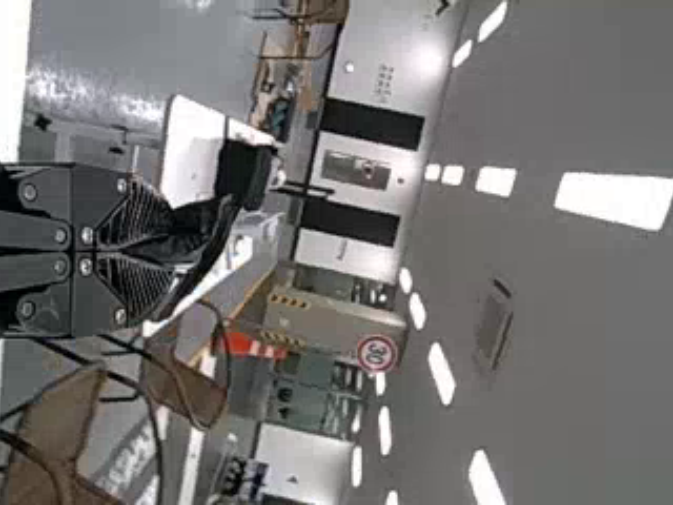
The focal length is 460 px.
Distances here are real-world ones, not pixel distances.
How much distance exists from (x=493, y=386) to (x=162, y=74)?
3457 millimetres

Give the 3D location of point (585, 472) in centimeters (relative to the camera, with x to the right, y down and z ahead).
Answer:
(135.3, 119.8, 251.1)

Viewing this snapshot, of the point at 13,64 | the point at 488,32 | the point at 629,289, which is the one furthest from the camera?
the point at 488,32

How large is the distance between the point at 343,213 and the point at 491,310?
565.6cm

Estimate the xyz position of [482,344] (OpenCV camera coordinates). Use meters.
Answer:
(1.359, 0.855, 4.299)

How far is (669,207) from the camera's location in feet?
7.576

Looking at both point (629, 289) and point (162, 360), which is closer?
point (162, 360)

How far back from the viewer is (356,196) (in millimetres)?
9513

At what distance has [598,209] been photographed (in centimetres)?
291.6

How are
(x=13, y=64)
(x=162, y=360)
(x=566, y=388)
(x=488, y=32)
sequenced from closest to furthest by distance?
(x=13, y=64), (x=162, y=360), (x=566, y=388), (x=488, y=32)

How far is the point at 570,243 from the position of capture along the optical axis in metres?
3.172

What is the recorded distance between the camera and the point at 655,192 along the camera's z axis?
243.3 cm

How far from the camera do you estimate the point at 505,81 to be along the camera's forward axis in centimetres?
536.6

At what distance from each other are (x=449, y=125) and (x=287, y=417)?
771.6 centimetres

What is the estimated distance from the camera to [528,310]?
356.4 centimetres

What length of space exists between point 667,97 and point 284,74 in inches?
145.40

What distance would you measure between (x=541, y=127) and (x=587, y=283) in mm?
1774

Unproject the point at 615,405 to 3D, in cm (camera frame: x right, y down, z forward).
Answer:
(143.7, 78.9, 238.9)

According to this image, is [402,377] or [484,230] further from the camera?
[402,377]

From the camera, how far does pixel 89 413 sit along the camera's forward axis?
1495 mm

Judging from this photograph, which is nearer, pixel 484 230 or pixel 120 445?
pixel 120 445

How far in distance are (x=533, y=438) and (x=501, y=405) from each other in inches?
22.52

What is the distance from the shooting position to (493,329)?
4141mm
